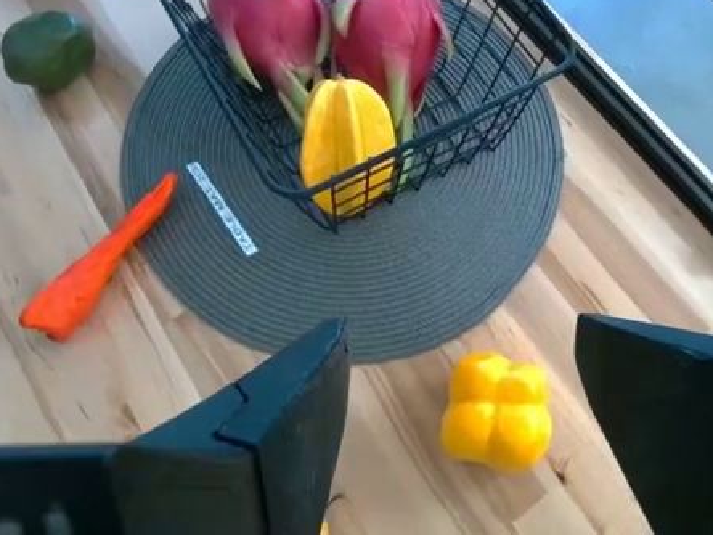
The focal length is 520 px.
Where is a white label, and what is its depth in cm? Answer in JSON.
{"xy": [227, 216], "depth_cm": 42.1}
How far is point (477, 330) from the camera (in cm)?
40.4
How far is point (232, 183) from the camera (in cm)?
43.1
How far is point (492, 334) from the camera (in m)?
0.404
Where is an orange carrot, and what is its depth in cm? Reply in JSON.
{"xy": [63, 302], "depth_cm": 36.3}
